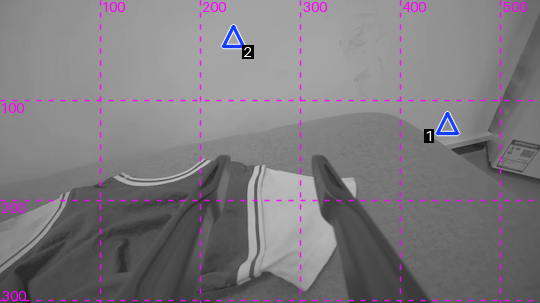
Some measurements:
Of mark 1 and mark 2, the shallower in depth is mark 2.
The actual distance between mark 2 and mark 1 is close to 71.7 cm.
